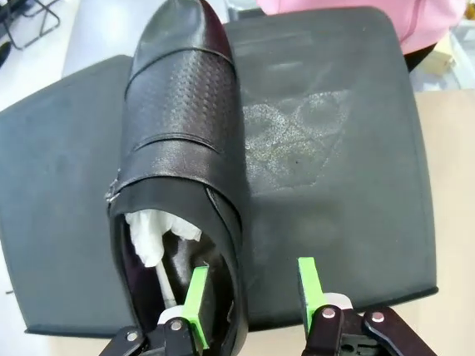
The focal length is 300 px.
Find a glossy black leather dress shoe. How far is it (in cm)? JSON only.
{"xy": [181, 160], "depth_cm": 14.3}
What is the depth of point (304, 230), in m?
0.227
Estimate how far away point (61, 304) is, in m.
0.252
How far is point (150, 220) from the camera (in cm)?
16.3
